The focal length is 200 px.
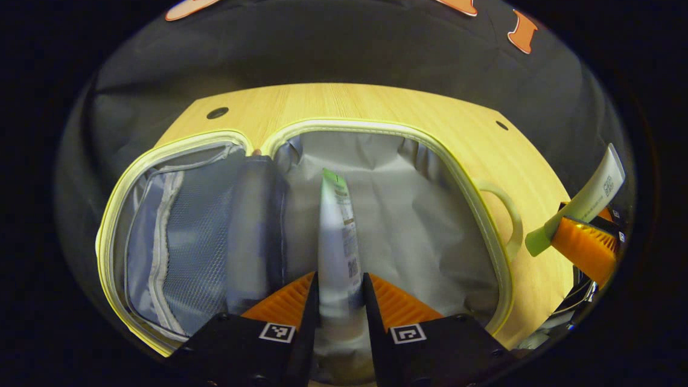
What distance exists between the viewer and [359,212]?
0.22 meters

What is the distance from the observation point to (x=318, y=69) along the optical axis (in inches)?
15.02

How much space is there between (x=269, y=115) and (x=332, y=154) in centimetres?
19.4

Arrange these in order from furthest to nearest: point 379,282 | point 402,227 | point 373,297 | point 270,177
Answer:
point 402,227 → point 270,177 → point 379,282 → point 373,297

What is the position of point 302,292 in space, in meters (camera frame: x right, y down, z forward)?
(-0.027, 0.072, 0.106)

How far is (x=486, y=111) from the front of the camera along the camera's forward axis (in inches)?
19.58

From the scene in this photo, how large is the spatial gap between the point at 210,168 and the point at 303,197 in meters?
0.13

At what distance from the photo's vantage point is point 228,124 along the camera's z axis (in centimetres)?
31.0

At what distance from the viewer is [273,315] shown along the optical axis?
0.248 feet

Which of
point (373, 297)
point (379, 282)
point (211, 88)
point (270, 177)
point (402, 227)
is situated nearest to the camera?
point (373, 297)

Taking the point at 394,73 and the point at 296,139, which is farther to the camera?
the point at 394,73

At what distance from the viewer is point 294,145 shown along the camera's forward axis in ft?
0.74

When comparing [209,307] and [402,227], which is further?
[402,227]

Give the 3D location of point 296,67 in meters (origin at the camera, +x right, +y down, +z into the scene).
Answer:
(-0.118, -0.351, 0.366)

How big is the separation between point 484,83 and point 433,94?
0.22 m

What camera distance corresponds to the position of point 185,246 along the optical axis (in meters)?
0.14

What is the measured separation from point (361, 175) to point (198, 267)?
0.23 m

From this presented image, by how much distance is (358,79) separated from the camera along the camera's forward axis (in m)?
0.43

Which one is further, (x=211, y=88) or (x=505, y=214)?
(x=211, y=88)

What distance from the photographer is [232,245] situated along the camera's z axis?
12.1 cm

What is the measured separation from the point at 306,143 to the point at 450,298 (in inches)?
10.83

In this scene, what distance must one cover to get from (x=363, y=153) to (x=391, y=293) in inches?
7.91

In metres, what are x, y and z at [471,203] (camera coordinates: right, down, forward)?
(0.145, 0.014, 0.183)
